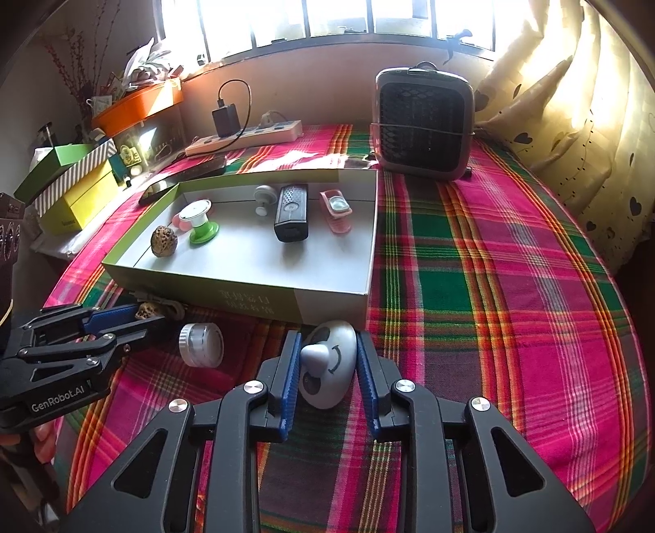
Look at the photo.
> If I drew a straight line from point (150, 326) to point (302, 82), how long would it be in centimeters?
56.9
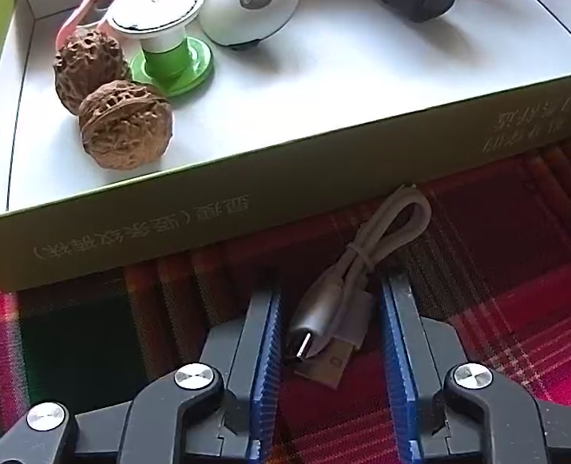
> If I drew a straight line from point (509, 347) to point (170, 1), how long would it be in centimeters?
14.7
